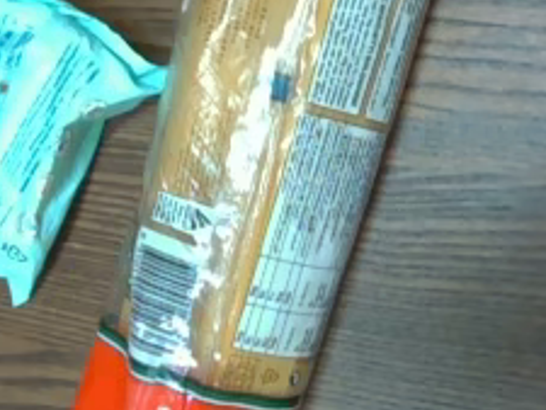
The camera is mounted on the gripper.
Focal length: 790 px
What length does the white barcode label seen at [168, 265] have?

4.3 cm.

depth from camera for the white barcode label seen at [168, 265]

26.2 cm.

